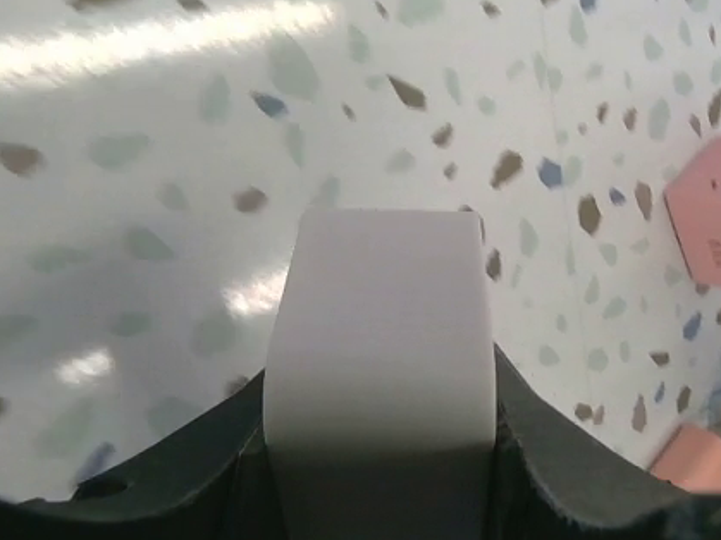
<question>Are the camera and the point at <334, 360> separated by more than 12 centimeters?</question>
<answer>nope</answer>
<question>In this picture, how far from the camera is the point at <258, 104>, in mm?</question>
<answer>roughly 217 millimeters</answer>
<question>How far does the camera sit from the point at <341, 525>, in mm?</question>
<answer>roughly 100 millimeters</answer>
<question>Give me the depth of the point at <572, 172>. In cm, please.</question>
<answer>roughly 29.2 centimeters</answer>
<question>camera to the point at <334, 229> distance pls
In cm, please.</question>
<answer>roughly 11.1 centimeters</answer>
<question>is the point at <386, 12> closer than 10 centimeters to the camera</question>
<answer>nope</answer>
